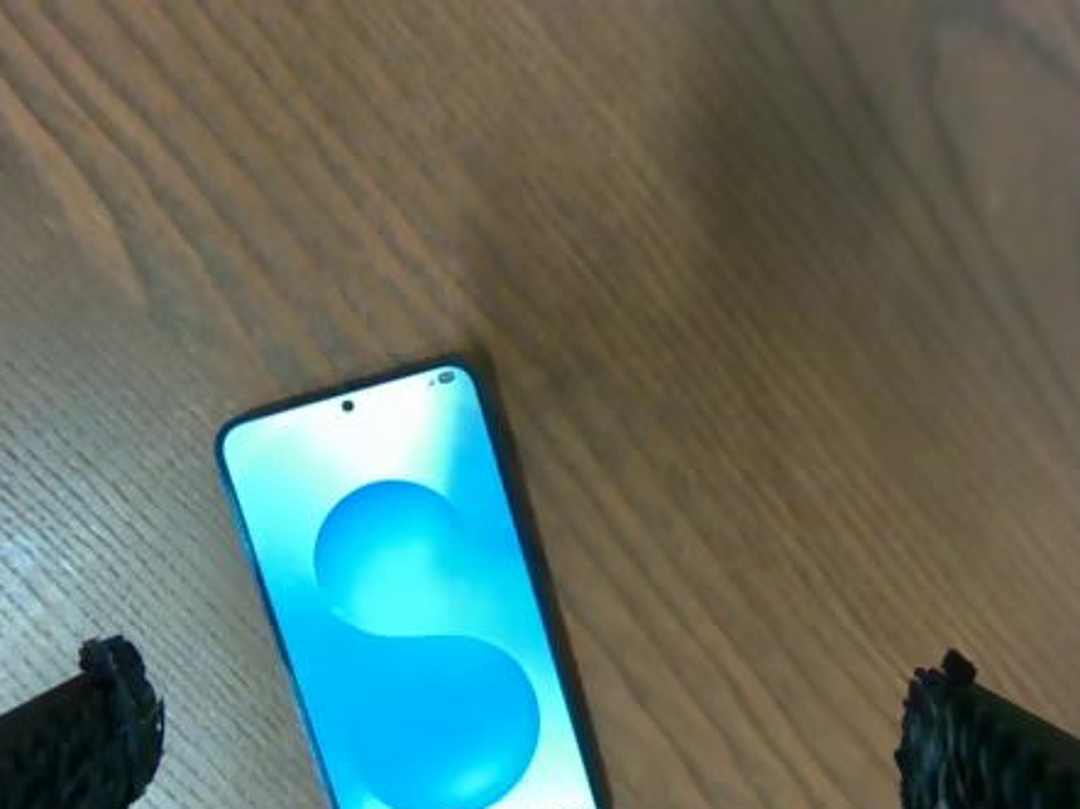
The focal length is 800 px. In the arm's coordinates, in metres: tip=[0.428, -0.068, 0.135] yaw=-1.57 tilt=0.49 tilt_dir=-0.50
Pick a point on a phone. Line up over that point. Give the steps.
Phone: pixel (384, 524)
Going straight down, the gripper lands at: (408, 545)
Gap right in the image ~ -0.007 m
Gap up in the image ~ 0.006 m
Image right, in the arm's axes = (cos(yaw), sin(yaw)) = (cos(-1.57), sin(-1.57)) = (0.001, -1.000)
Image up, in the arm's axes = (-sin(yaw), cos(yaw)) = (1.000, 0.001)
Move = gap right * image right + gap up * image up = -0.007 * (0.001, -1.000) + 0.006 * (1.000, 0.001) = (0.006, 0.007) m
New position = tip + move = (0.428, -0.068) + (0.006, 0.007) = (0.434, -0.061) m
Distance to move = sqrt(0.006**2 + 0.007**2) = 0.009 m
Lined up to begin with (within 0.02 m)? 0.009 < 0.02, so yes
